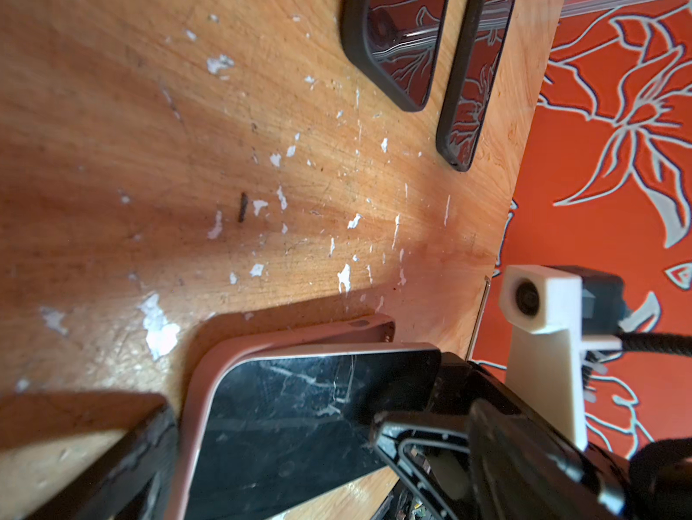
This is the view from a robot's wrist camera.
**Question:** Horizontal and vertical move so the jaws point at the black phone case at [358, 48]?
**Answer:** Right: 1.8 centimetres, then up: 10.3 centimetres

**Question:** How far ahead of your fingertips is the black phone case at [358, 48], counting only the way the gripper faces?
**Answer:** 7.6 centimetres

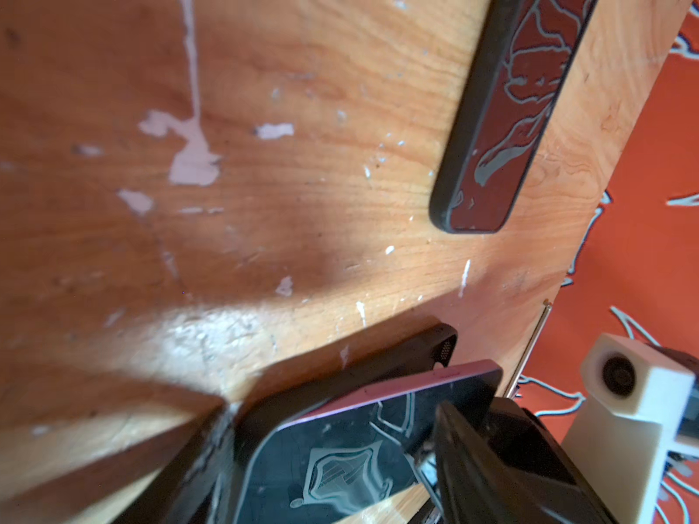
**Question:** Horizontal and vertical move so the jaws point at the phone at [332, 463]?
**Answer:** Right: 0.2 centimetres, then down: 3.3 centimetres

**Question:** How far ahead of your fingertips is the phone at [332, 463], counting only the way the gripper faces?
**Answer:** 0.7 centimetres

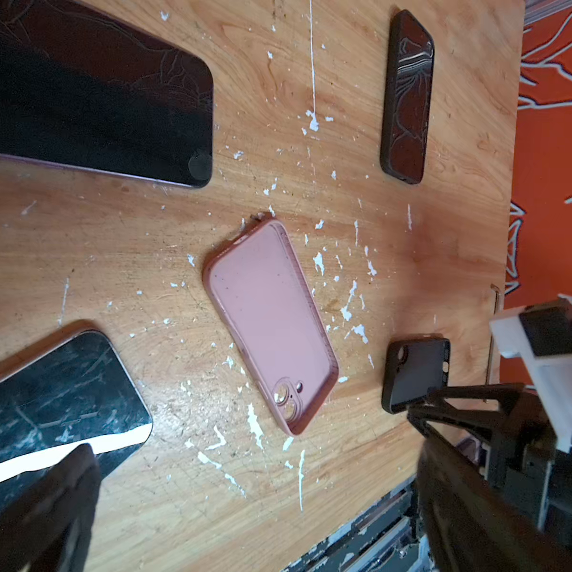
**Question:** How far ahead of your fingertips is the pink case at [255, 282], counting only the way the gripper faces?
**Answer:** 14.0 centimetres

